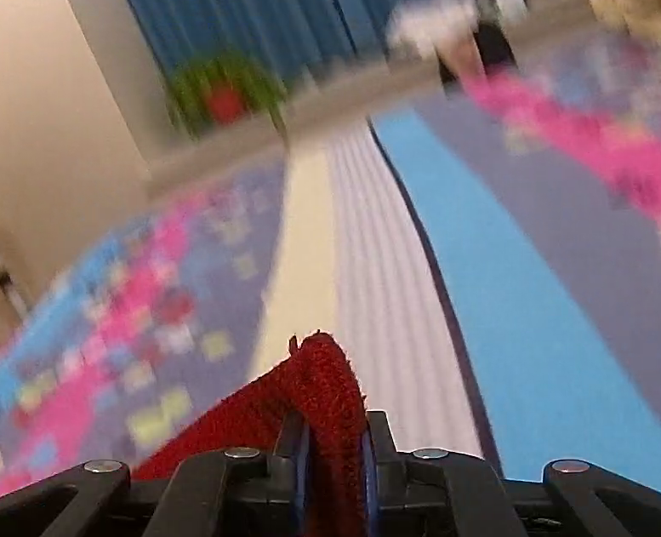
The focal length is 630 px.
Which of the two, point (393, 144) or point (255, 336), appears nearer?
point (255, 336)

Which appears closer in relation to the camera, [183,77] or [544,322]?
[544,322]

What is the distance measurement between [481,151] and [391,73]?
1109mm

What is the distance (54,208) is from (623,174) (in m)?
1.968

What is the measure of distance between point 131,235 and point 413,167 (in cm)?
79.4

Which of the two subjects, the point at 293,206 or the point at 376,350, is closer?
the point at 376,350

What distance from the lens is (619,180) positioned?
27.94 inches

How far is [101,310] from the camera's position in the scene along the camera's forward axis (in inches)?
42.80

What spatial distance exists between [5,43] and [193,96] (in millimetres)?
735

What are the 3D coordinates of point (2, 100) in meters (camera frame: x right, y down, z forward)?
(-1.175, -0.600, 2.012)

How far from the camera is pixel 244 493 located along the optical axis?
0.301ft

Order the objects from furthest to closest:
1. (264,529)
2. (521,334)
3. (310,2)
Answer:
(310,2)
(521,334)
(264,529)

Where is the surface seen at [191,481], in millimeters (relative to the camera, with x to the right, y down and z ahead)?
(-20, 31, 87)

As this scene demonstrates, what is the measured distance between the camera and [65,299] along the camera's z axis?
1.263 metres

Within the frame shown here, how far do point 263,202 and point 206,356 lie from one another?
58.8cm

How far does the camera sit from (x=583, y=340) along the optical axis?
0.471m

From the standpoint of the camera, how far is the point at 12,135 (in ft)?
6.729

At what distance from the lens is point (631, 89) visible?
0.996 metres

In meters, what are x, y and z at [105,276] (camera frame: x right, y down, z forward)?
(-0.475, 0.016, 1.287)

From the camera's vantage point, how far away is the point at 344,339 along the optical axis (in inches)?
25.09

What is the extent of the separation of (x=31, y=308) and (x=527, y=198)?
6.422 feet

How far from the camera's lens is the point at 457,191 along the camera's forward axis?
0.898 meters

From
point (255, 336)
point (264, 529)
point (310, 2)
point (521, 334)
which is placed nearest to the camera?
point (264, 529)
